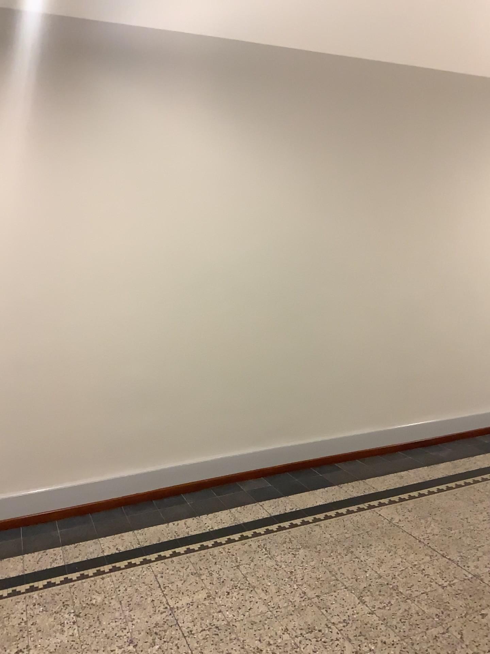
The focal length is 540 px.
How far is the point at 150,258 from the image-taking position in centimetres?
352

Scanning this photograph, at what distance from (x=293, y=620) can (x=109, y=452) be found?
1656 millimetres

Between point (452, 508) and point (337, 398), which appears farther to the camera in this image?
point (337, 398)

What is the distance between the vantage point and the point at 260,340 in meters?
3.89

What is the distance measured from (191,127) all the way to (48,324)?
1.56m

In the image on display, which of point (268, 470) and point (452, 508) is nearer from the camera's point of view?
point (452, 508)

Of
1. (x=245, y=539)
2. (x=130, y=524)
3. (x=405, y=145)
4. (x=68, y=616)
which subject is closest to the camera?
(x=68, y=616)

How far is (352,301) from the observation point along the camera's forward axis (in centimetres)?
416

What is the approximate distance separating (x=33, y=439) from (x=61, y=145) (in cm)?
178

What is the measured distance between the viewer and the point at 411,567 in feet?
8.92

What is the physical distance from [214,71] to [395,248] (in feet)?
6.19

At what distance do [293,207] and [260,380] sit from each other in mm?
1269

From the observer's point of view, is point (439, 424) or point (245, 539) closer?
point (245, 539)

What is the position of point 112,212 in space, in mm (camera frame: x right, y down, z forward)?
(-822, -672, 3396)

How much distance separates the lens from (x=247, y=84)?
369cm

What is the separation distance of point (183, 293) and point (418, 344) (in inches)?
80.0

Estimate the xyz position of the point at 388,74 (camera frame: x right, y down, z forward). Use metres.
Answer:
(1.09, -1.86, 4.12)

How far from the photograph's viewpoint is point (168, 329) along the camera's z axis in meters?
3.61

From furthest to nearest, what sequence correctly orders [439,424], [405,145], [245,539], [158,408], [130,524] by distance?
[439,424] → [405,145] → [158,408] → [130,524] → [245,539]

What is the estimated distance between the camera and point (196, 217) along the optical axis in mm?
3623

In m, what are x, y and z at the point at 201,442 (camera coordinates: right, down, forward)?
(-0.29, 0.85, 3.78)

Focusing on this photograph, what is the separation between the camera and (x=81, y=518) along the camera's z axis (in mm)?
3312

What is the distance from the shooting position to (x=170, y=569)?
273 cm
